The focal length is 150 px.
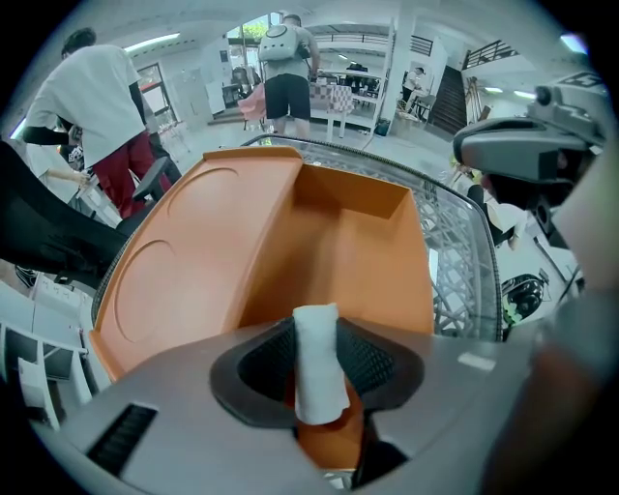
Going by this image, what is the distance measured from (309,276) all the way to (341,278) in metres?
0.034

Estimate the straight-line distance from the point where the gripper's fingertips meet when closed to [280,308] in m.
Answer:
0.044

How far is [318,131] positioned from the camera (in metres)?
2.140

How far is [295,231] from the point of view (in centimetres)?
17.0

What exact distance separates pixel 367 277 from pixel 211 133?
4.313 metres

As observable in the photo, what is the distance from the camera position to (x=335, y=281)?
0.146 m

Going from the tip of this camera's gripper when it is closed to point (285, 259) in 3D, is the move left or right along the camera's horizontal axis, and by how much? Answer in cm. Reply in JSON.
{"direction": "left", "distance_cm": 3.5}

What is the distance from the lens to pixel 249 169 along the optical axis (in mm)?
134

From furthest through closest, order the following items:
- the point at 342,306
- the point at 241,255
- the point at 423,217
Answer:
1. the point at 423,217
2. the point at 342,306
3. the point at 241,255

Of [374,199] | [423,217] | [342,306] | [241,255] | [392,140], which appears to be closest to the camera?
[241,255]

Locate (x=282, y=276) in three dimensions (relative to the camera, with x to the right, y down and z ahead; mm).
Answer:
(-29, 30, 146)

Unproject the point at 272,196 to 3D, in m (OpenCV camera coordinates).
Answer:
(-0.033, -0.043, 0.116)

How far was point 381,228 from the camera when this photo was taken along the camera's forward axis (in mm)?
175

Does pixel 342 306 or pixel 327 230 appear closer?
pixel 342 306

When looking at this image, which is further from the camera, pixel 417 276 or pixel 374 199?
pixel 374 199

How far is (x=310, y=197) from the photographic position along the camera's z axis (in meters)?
0.182

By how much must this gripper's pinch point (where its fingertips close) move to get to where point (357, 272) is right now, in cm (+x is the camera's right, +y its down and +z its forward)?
(4.1, -2.7, 4.0)

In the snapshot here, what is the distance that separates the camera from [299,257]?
15.6 cm

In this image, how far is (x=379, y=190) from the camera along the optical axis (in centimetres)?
15.3

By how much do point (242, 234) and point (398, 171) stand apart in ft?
1.109

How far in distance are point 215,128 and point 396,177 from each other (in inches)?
184.99

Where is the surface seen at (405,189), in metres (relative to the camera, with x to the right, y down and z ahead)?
(0.105, -0.065, 0.141)

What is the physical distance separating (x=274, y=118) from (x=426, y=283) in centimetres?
207.5

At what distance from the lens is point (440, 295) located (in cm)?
14.6

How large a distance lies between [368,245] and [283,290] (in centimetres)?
10.6
